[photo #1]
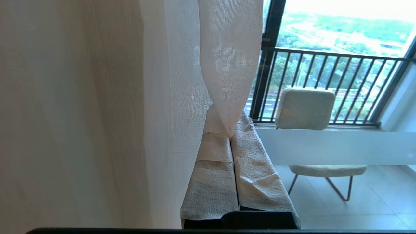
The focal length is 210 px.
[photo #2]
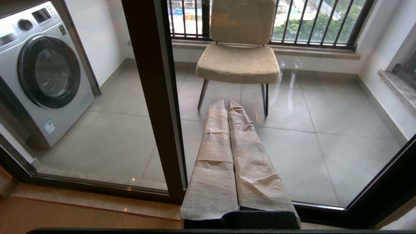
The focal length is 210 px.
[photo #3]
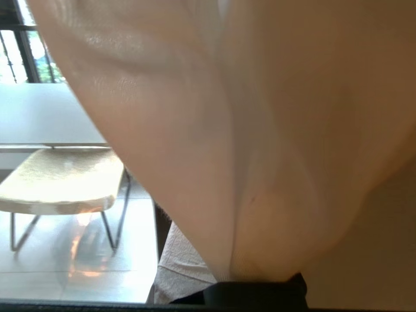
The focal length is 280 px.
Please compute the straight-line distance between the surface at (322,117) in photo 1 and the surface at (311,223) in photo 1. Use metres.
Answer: 0.80 metres
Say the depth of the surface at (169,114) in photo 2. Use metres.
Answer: 0.69 metres
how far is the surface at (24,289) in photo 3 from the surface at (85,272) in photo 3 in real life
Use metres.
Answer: 0.28 metres
